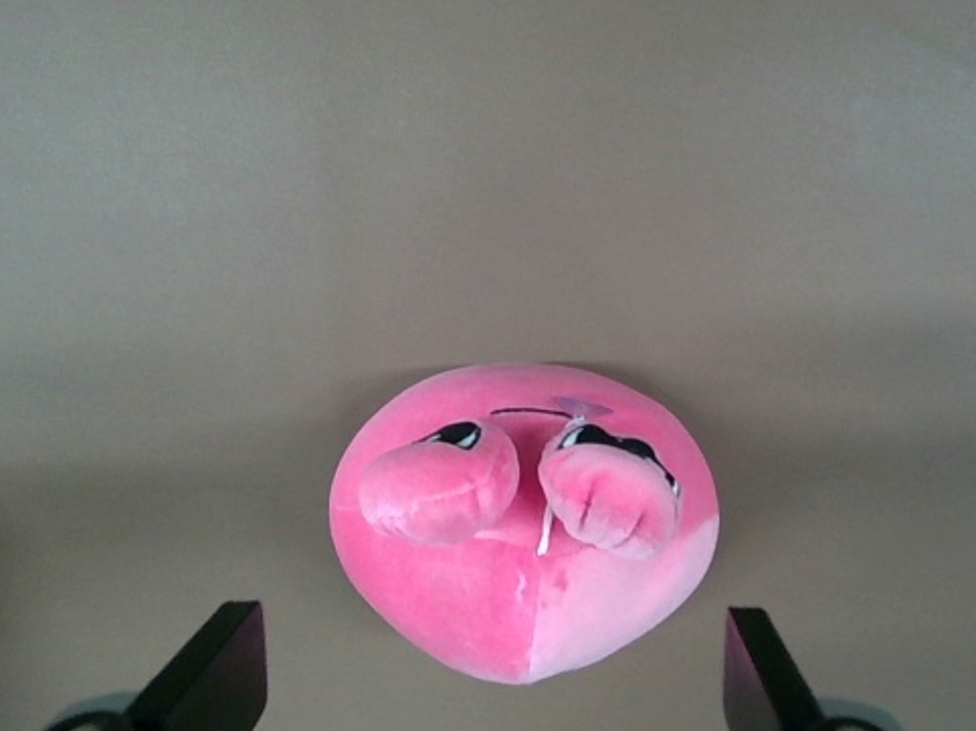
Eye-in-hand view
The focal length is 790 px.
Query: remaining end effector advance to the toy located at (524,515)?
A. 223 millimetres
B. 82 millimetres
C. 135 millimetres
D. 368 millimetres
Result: C
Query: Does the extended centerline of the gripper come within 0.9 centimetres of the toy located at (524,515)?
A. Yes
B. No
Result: B
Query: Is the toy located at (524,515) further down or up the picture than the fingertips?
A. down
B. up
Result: B
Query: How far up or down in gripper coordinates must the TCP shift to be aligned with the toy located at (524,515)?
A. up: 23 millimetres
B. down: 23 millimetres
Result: B
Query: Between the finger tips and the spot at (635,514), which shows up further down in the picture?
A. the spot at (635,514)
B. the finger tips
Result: B
